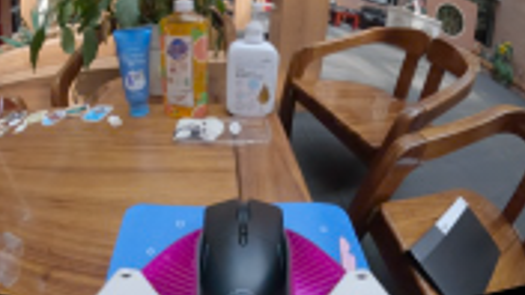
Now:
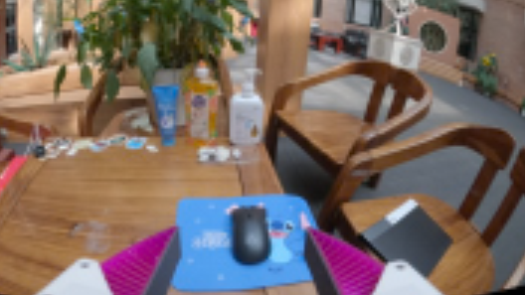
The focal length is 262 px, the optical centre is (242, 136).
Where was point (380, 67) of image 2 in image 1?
[413, 34]
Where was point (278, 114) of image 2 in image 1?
[295, 83]
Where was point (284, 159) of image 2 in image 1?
[300, 138]
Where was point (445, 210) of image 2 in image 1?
[492, 211]
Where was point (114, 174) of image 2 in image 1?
[54, 158]
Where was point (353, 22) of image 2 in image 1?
out of view
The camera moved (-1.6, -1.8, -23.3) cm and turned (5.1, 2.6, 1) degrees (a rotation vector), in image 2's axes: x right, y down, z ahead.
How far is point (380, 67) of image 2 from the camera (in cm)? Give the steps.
In image 1: (413, 34)
Lens distortion: too large to triangulate
Depth: about 126.8 cm
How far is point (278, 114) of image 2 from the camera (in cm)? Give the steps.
In image 1: (295, 83)
Lens distortion: small
With the camera's turn undone = (295, 83) rotated by (-5.1, -2.6, -1) degrees = (281, 106)
Disparity in y = 106 - 114 = -8 px, too small to triangulate
Depth: about 134.1 cm
